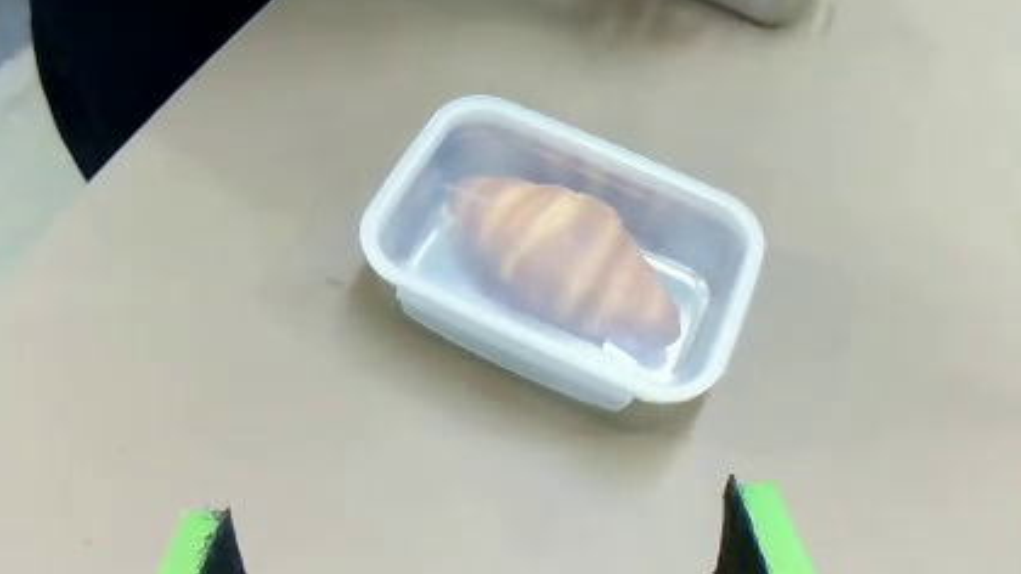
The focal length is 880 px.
[INFO] width (the container at (x=696, y=234)): 13.3 cm
[INFO] object length the container at (x=696, y=234): 19.7 cm
[INFO] distance from camera to the croissant at (x=555, y=246): 45.9 cm
[INFO] the container at (x=696, y=234) z distance from camera: 47.1 cm
[INFO] spatial distance the croissant at (x=555, y=246) to the container at (x=696, y=234): 8.1 cm
